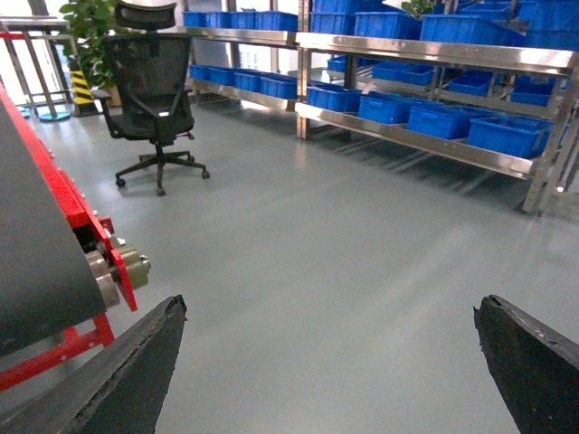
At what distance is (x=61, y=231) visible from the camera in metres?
0.541

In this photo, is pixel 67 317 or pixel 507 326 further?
pixel 67 317

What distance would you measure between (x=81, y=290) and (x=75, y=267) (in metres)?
0.034

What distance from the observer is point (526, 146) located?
2.003 m

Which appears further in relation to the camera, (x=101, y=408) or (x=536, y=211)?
(x=536, y=211)

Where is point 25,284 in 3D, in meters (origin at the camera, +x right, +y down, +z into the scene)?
(-0.331, 0.072, 0.444)

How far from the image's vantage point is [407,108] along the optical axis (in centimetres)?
270.4

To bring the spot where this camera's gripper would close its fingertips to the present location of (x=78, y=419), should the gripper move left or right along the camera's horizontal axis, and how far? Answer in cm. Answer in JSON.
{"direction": "left", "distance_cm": 4.4}

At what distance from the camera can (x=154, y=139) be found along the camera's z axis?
233.6 cm

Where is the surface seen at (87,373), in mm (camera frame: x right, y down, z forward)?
(-41, 29, 70)

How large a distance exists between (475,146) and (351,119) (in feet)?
3.094

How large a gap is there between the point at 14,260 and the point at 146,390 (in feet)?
1.728

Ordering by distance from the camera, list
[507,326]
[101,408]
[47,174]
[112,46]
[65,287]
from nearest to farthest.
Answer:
1. [101,408]
2. [507,326]
3. [65,287]
4. [47,174]
5. [112,46]

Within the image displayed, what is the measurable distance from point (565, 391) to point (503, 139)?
2365 millimetres

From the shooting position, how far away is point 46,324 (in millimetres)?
452

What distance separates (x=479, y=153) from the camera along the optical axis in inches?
85.35

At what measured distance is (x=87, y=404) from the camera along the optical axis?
0.203 ft

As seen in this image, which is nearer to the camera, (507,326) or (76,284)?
(507,326)

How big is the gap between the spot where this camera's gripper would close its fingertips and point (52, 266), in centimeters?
49.8

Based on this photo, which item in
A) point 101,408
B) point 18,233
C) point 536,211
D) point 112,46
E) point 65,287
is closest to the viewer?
point 101,408

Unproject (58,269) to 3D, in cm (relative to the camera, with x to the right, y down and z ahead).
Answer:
(-31.0, 5.8, 47.2)

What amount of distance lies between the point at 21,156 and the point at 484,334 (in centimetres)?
98.5

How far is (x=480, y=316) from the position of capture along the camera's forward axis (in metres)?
0.101

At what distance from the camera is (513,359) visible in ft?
0.284

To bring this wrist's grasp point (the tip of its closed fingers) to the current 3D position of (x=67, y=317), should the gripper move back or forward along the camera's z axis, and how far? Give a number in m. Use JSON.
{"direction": "forward", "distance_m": 0.366}

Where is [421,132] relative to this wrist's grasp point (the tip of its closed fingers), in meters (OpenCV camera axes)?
(0.837, -0.651, 2.340)

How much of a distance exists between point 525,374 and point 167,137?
8.103ft
